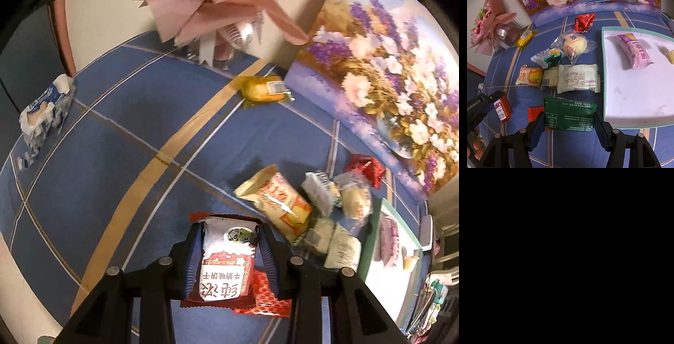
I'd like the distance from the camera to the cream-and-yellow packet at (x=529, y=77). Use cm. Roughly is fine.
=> 22 centimeters.
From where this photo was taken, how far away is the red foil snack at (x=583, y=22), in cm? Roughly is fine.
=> 20 centimeters.
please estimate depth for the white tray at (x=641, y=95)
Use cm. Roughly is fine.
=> 14 centimeters.
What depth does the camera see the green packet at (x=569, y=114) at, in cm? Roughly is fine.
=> 11 centimeters.
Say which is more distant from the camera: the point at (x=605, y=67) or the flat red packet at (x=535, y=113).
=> The flat red packet at (x=535, y=113).
